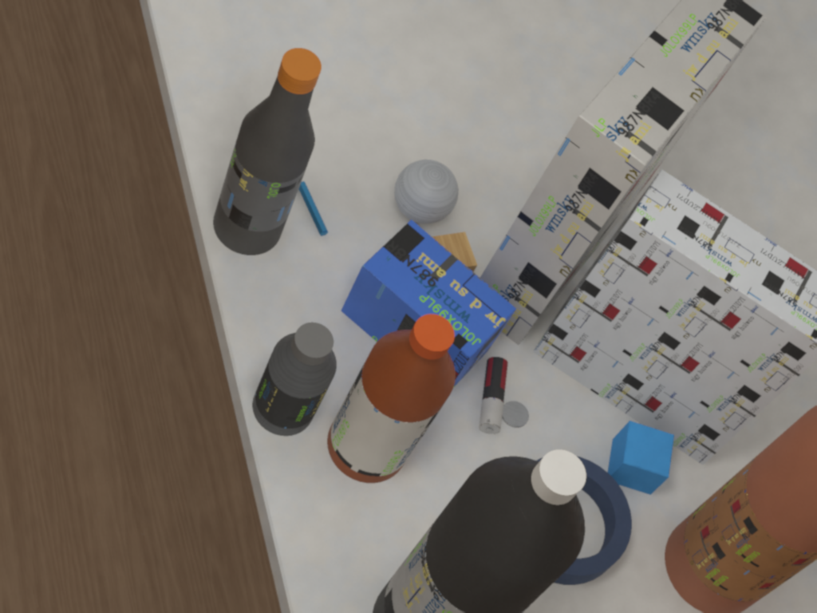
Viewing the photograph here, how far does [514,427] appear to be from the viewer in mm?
1330

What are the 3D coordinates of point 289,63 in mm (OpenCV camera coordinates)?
(-88, -179, 1159)

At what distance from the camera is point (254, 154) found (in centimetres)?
122.3

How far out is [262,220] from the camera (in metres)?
1.294

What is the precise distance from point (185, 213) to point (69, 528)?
50.6 cm

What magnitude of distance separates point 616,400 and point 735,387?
0.128 meters

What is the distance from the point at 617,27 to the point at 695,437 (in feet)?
1.519

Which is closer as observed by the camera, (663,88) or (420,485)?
(663,88)

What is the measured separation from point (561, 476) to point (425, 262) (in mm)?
366

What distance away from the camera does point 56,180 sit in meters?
2.234

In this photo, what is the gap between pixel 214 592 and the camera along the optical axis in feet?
6.586

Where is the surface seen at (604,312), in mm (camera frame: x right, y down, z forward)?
(159, 5, 1279)

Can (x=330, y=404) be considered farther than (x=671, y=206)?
Yes

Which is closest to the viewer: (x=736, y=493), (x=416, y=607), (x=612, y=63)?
(x=416, y=607)

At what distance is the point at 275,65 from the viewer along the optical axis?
4.745 feet

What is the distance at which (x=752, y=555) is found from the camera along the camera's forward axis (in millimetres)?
1195

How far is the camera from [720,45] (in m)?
1.204

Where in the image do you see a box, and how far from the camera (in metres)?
(426, 288), 1.279 metres
